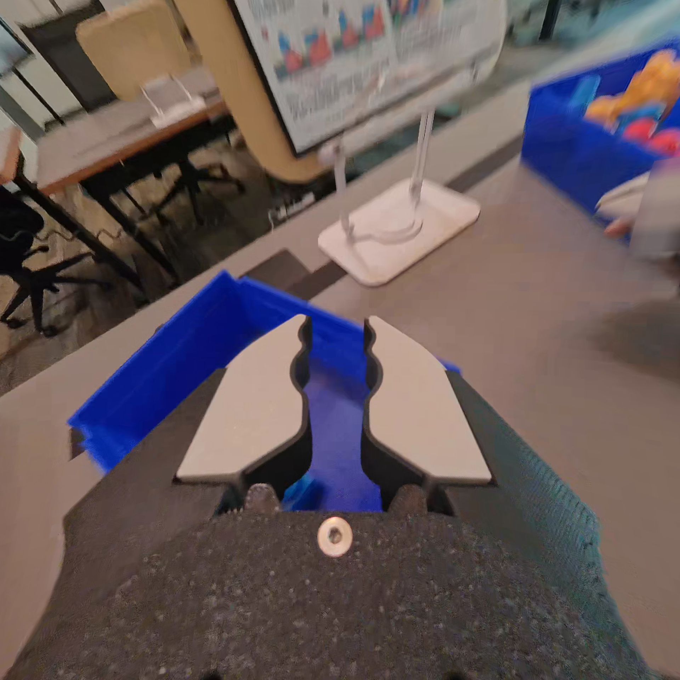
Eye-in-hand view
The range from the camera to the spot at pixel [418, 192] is 47.3 centimeters.
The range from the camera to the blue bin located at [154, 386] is 31.3 centimeters.
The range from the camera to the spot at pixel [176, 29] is 109.9 centimeters.
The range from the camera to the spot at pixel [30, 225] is 139.0 centimeters.
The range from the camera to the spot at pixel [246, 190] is 209.6 centimeters.
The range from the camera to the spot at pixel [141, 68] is 112.6 centimeters.
